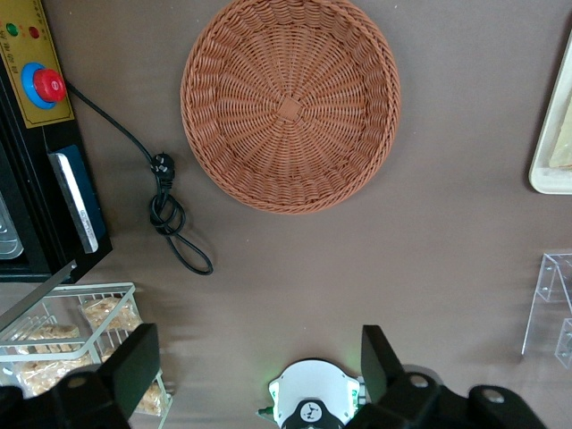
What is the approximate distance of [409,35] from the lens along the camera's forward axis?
0.463 m

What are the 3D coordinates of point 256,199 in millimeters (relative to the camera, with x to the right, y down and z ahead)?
(-47, -29, 515)

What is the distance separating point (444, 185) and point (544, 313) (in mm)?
320

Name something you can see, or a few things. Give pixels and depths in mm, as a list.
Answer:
- basket (290, 102): 491 mm
- tray (547, 172): 516 mm

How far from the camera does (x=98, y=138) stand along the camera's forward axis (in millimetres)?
548

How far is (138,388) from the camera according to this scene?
130mm

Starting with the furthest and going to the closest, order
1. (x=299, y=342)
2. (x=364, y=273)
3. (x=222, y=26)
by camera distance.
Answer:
(x=299, y=342) → (x=364, y=273) → (x=222, y=26)

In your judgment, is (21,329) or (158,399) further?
(158,399)

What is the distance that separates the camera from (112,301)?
639 millimetres

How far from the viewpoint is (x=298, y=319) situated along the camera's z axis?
0.664m

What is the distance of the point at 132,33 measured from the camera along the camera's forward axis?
485 mm

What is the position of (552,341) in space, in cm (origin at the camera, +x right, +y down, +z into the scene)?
(49.3, 22.9, 64.3)

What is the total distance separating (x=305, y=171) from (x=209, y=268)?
0.824ft

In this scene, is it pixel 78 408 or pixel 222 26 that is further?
pixel 222 26

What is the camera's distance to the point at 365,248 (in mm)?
594

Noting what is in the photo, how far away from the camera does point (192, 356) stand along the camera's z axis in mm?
721

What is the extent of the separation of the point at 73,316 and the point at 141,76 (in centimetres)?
49.7

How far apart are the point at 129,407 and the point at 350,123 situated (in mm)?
453
